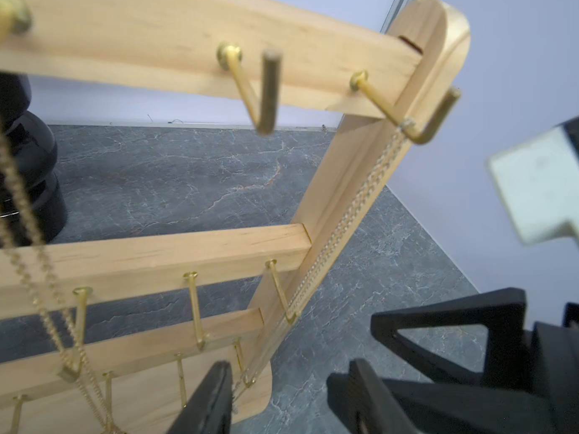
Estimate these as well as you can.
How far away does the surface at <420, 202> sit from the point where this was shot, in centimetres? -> 58.1 centimetres
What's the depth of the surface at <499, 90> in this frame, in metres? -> 0.467 metres
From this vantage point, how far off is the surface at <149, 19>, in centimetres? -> 6.8 centimetres
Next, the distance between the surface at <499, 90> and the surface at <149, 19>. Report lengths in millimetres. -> 568 millimetres
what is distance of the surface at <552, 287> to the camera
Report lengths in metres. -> 0.423 metres
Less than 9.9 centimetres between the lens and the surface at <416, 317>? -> Nope
